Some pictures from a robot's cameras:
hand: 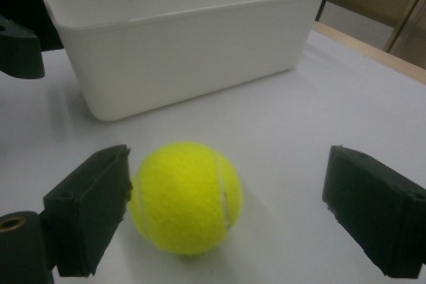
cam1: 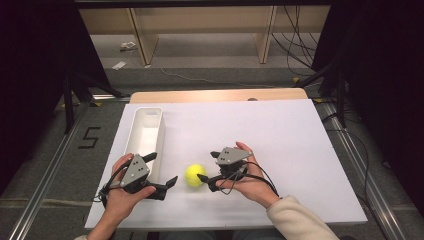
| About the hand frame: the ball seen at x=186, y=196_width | 2in |
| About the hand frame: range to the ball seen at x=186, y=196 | 5in |
